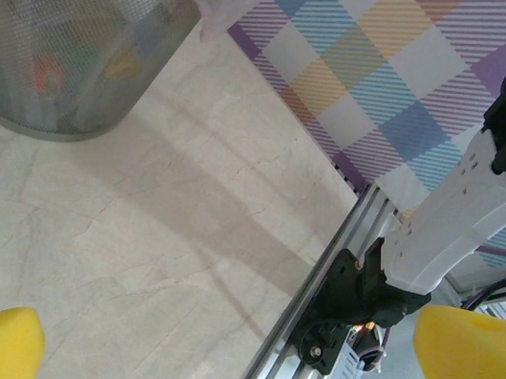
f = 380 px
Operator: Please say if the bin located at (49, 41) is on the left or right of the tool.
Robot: Left
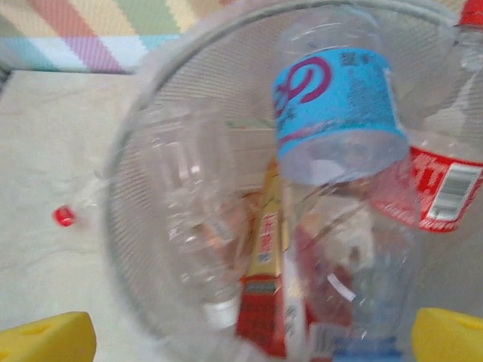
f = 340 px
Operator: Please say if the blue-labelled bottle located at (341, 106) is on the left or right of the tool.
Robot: Right
